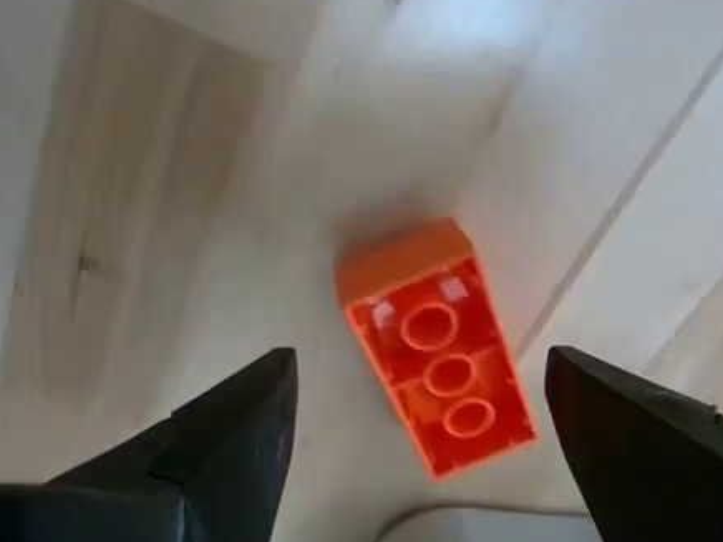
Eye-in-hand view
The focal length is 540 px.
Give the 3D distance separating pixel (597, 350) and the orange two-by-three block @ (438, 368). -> 67 mm
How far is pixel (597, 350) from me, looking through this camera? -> 162 mm
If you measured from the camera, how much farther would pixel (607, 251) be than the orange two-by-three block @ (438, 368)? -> 21 mm
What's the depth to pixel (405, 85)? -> 115 mm
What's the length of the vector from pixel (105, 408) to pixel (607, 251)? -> 143 mm
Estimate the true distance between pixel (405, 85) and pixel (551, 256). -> 61 mm
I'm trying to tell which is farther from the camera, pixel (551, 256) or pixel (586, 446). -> pixel (551, 256)
